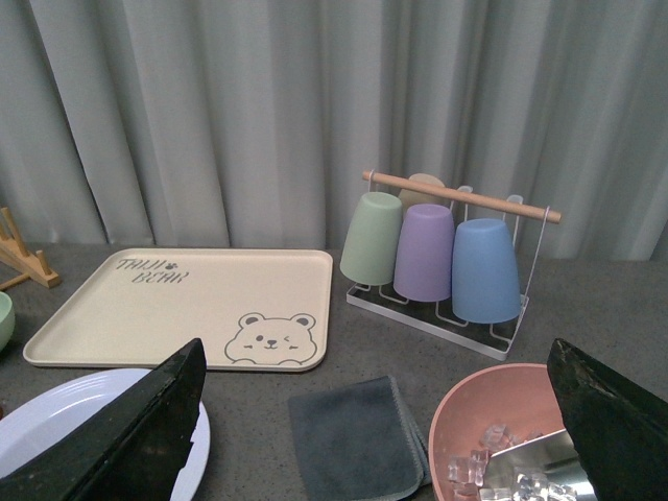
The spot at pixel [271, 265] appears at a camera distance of 71cm.
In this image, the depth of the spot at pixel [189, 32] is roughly 58cm.
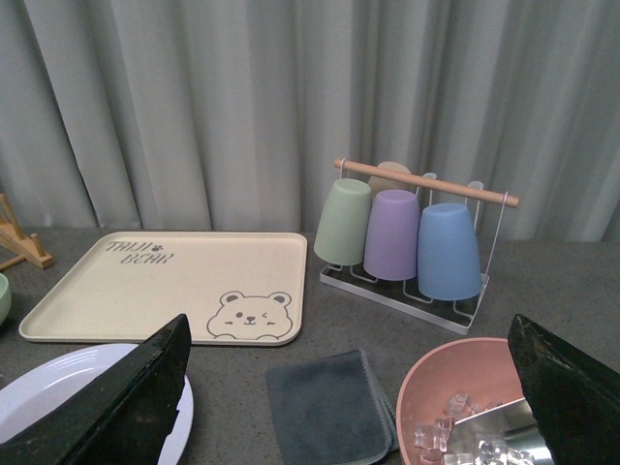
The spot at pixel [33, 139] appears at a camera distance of 67cm.
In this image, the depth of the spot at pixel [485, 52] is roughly 59cm.
